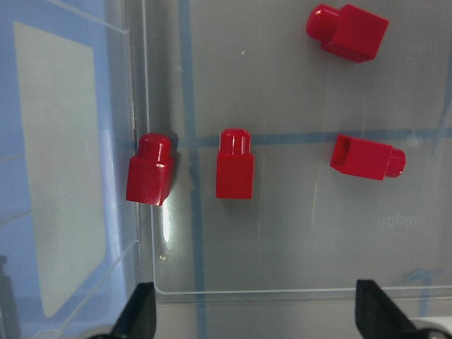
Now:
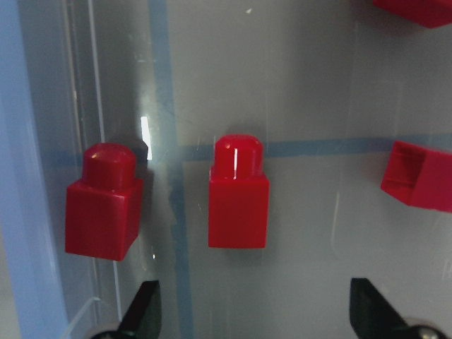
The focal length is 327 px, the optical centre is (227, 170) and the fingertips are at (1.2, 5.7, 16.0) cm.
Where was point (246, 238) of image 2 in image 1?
[239, 192]
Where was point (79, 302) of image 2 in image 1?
[128, 240]
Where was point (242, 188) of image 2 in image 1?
[237, 160]
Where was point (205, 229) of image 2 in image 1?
[212, 190]
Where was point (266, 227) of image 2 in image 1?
[252, 184]
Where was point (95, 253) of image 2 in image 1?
[144, 201]
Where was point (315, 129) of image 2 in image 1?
[286, 126]
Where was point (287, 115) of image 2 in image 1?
[267, 117]
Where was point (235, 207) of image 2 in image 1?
[232, 172]
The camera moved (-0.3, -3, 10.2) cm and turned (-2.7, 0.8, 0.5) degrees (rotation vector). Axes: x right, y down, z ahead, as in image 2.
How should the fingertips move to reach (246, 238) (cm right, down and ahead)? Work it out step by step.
Same point in image 1: (239, 192)
Lens distortion: small
Without the rotation = (239, 192) rotated by (2.7, -0.8, -0.5) degrees = (235, 176)
Disparity in y = 176 - 238 = -62 px
Pixels from centre = 176 - 170 = 6 px
Depth = (focal length * move down - pixels from centre * move ahead) / disparity = (327 * (-3) - 6 * 10.2) / (-62) = (-981 - 61.2) / (-62) = -1042.2 / (-62) = 16.8 cm
Right of the camera = (x - centre x) * depth / focal length = (246 - 227) * 16.8 / 327 = 1.0 cm
Down from the camera = (y - centre y) * depth / focal length = (238 - 170) * 16.8 / 327 = 3.5 cm
From the fingertips = (right, down, depth) - fingertips = (1.0, 3.5, 16.8) - (1.2, 5.7, 16.0) = (-0.2, -2.2, 0.8) cm
If I closed now, would that point be between the fingertips? no
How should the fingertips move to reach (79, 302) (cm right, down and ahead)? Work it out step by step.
Same point in image 1: (128, 240)
Lens distortion: small
Without the rotation = (128, 240) rotated by (2.7, -0.8, -0.5) degrees = (124, 225)
Disparity in y = 225 - 302 = -77 px
Pixels from centre = 225 - 170 = 55 px
Depth = (focal length * move down - pixels from centre * move ahead) / disparity = (327 * (-3) - 55 * 10.2) / (-77) = (-981 - 561) / (-77) = -1542 / (-77) = 20.0 cm
Right of the camera = (x - centre x) * depth / focal length = (79 - 227) * 20.0 / 327 = -9.1 cm
Down from the camera = (y - centre y) * depth / focal length = (302 - 170) * 20.0 / 327 = 8.1 cm
From the fingertips = (right, down, depth) - fingertips = (-9.1, 8.1, 20.0) - (1.2, 5.7, 16.0) = (-10.3, 2.4, 4.0) cm
If I closed now, would that point be between the fingertips? no
